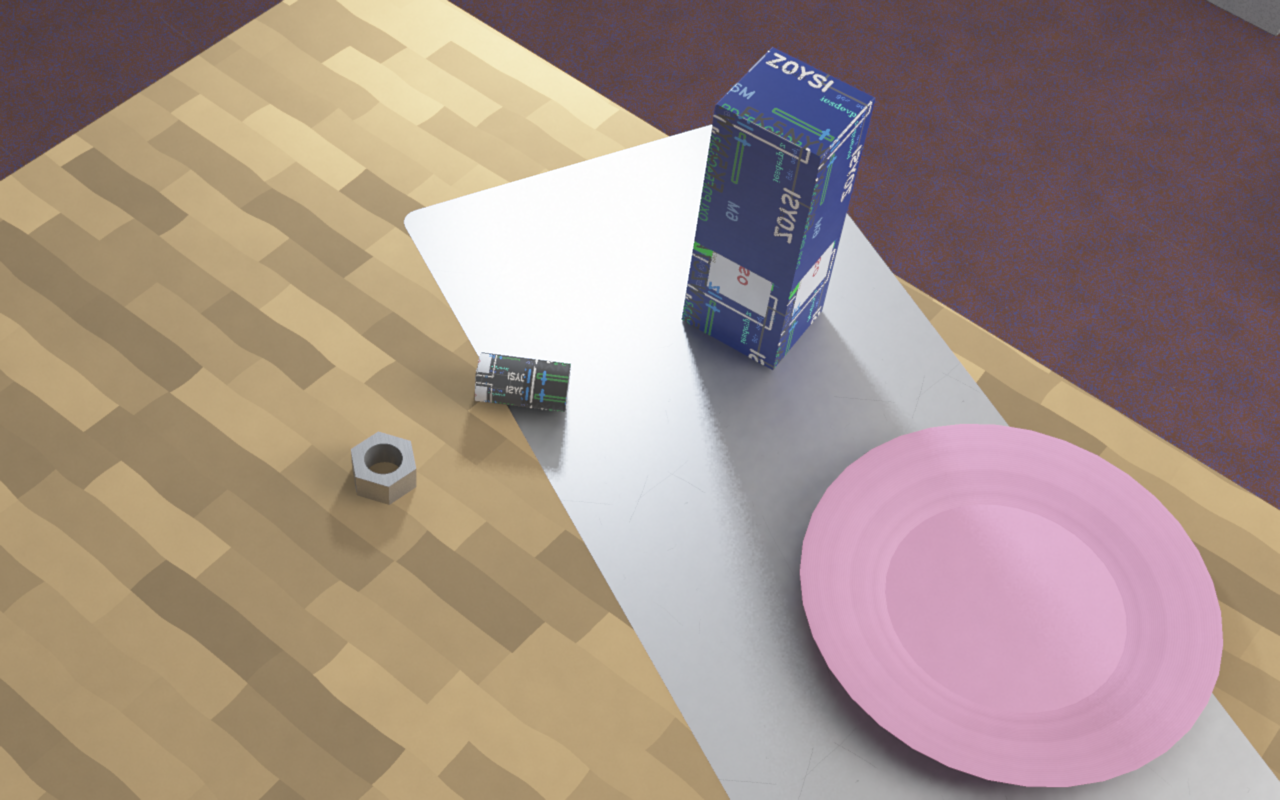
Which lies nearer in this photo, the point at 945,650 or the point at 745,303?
the point at 945,650

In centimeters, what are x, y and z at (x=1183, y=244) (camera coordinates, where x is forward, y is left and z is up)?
(262.8, -78.6, 22.5)

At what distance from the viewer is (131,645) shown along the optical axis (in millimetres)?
1083

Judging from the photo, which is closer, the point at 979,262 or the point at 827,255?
the point at 827,255

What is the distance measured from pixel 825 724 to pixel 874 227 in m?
1.583

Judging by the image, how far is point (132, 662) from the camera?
3.530 ft

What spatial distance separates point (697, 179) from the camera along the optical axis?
4.495 feet

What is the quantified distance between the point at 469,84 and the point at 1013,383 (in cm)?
48.0

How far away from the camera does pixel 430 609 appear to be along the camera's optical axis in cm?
111.6

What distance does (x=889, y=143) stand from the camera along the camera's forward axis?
2707 millimetres

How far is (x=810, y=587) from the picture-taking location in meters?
1.130

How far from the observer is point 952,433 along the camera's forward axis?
1216mm

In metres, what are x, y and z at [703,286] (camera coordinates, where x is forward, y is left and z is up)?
(1.242, -0.043, 0.078)

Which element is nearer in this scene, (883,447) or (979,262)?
(883,447)

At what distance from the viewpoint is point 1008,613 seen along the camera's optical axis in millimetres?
1146

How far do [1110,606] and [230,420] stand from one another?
581 millimetres

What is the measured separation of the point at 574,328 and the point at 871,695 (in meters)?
0.343
